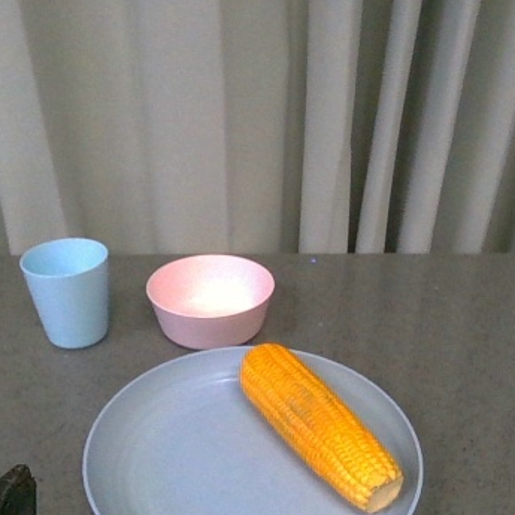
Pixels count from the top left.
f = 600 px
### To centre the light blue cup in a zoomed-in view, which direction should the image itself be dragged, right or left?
Right

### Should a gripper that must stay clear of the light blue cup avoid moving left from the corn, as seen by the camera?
Yes

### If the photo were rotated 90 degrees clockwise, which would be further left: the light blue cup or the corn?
The corn

